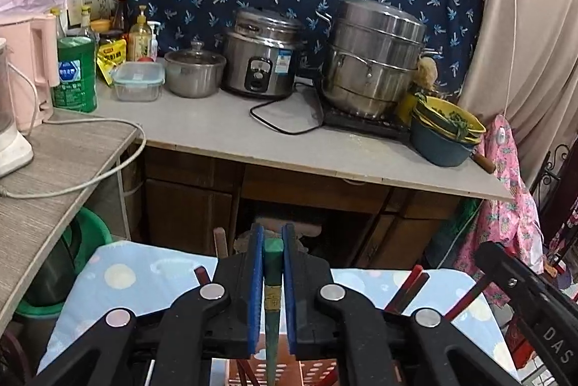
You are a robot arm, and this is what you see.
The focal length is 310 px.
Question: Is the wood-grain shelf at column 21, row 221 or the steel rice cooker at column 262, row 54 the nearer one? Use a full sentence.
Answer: Out of the wood-grain shelf at column 21, row 221 and the steel rice cooker at column 262, row 54, closest to the camera is the wood-grain shelf.

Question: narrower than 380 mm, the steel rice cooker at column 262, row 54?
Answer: Yes

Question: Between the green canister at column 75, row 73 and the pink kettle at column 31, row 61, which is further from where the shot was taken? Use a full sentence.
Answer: Seen from the camera, of the pink kettle at column 31, row 61 and the green canister at column 75, row 73 the further one is the green canister.

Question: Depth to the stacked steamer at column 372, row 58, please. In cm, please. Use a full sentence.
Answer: Seen from the camera, the stacked steamer at column 372, row 58 lies at a depth of 75.8 cm.

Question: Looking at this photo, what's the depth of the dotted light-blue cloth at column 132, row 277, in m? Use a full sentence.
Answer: The dotted light-blue cloth at column 132, row 277 has a depth from the camera of 0.384 m.

